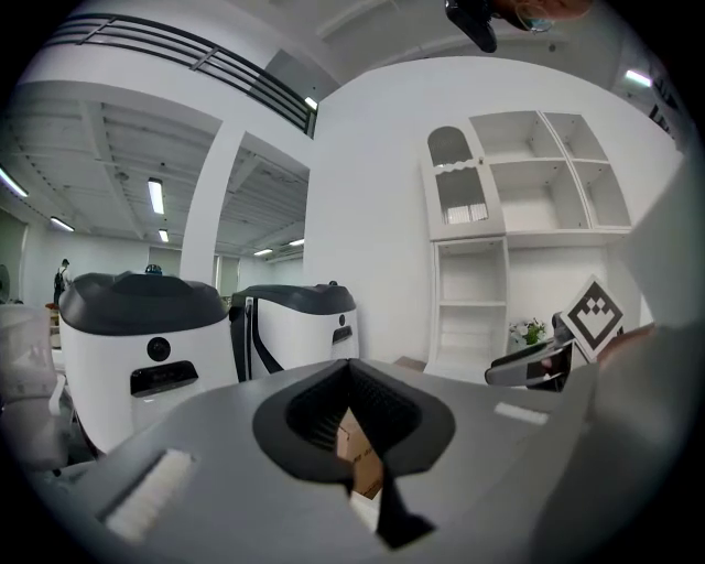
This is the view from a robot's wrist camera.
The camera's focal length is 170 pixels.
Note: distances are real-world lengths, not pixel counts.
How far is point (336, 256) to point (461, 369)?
They're about 1056 millimetres apart.
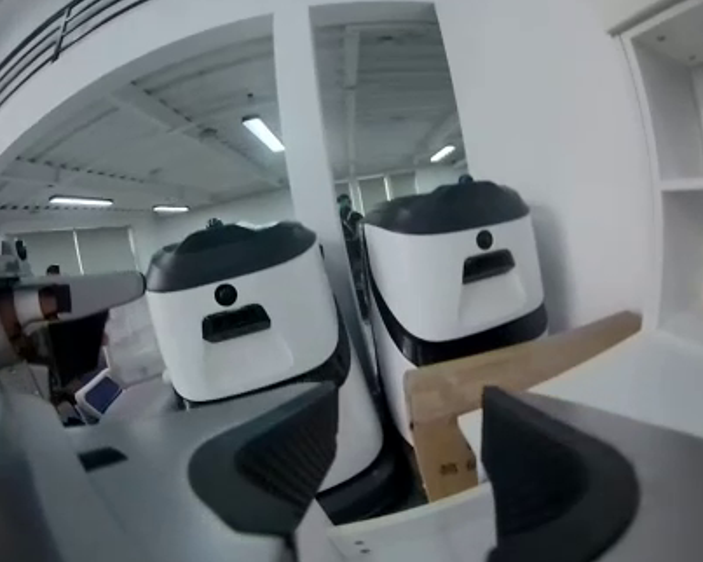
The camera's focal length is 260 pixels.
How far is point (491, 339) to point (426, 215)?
They're about 388 millimetres apart.
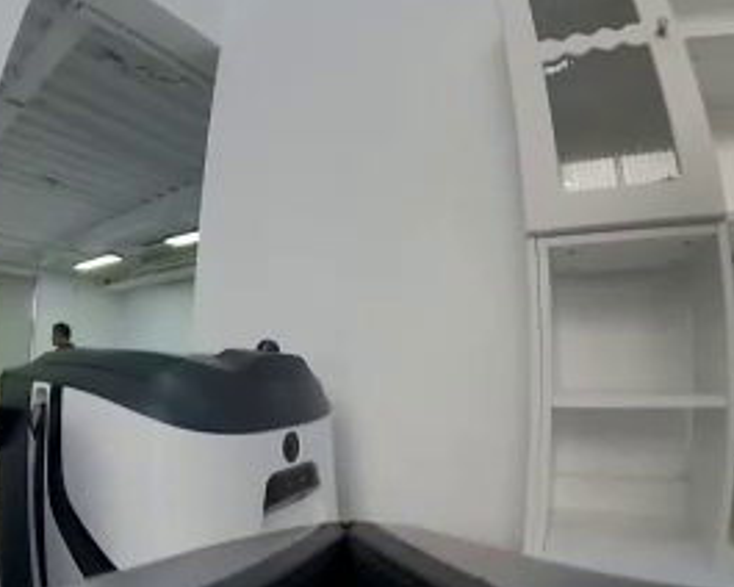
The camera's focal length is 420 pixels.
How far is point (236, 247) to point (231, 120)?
They're about 518 millimetres apart.
